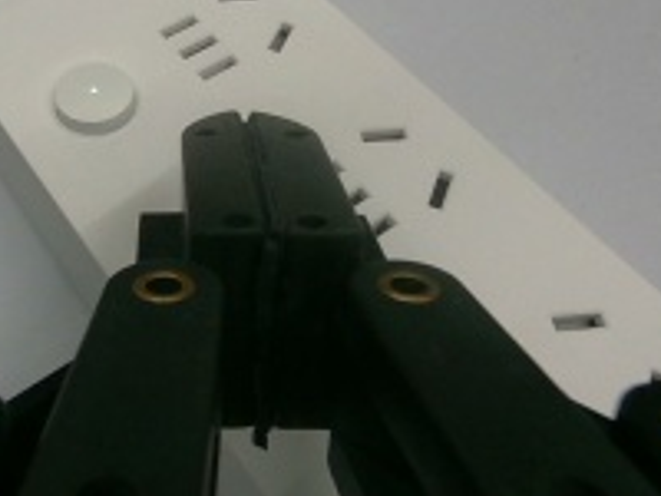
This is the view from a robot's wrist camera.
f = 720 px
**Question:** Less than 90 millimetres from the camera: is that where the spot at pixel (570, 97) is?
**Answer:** No.

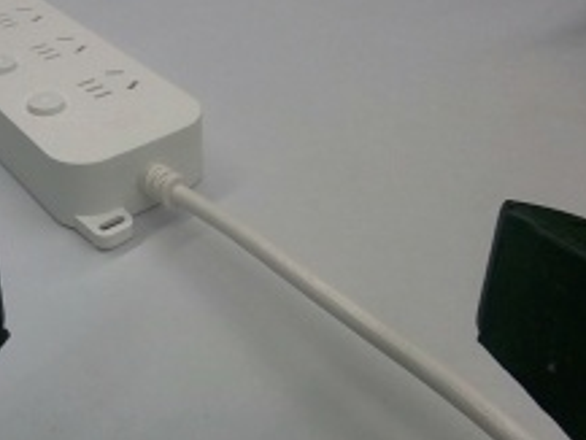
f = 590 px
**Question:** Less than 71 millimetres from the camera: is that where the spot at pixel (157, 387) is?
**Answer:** No.

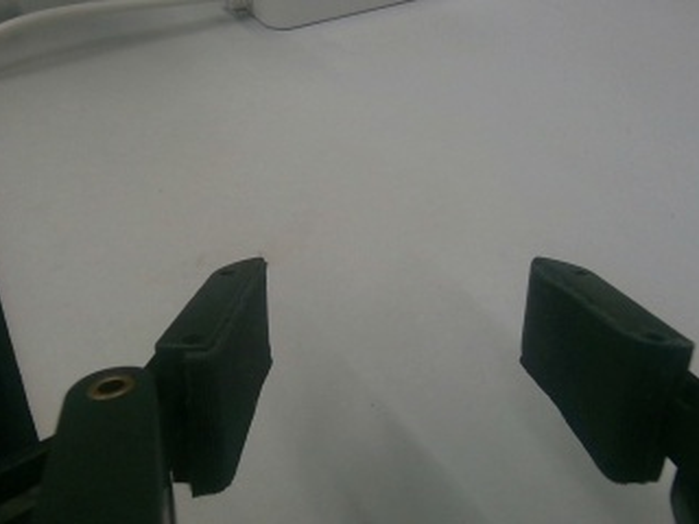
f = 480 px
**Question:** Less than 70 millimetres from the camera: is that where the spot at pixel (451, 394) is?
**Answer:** No.

